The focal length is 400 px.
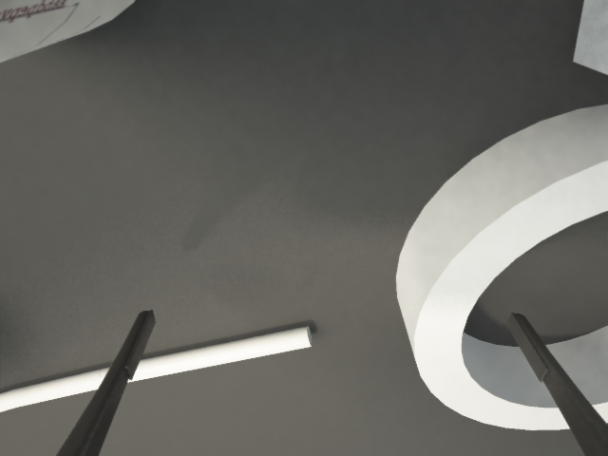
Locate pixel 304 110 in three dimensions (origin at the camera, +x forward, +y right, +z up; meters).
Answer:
(0.097, 0.000, 0.028)

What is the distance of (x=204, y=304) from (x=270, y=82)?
7.5 centimetres

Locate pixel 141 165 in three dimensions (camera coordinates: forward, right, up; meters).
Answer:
(0.105, -0.042, 0.016)

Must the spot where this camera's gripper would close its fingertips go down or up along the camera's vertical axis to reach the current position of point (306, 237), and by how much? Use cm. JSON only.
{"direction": "up", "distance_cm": 2.0}

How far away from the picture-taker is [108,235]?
4.59 inches

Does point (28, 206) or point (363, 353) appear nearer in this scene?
point (28, 206)

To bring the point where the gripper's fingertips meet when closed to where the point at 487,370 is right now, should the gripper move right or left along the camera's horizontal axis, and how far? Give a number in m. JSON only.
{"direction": "right", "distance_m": 0.052}

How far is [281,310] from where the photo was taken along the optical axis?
135 millimetres

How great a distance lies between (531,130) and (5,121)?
128 mm

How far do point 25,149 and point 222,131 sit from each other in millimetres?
50

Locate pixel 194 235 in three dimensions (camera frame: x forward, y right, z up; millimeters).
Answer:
(117, -32, -2)

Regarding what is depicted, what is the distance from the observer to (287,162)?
0.105 meters

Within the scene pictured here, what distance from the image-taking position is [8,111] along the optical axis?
9.6cm

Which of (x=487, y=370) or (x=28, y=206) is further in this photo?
(x=487, y=370)

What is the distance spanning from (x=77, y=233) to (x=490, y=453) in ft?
0.651

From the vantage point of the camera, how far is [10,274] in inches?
4.90

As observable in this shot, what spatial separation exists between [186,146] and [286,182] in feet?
0.089

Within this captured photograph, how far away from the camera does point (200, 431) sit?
0.175 meters

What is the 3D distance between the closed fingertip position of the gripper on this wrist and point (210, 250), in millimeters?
42

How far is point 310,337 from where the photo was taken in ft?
0.459

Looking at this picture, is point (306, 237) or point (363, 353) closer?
point (306, 237)

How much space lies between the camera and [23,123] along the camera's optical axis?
98 mm

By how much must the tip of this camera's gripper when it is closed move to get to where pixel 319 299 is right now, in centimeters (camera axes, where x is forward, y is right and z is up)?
(2.7, -0.2, 0.0)

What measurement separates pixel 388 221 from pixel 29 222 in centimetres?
10.1

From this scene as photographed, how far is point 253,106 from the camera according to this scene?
0.096m
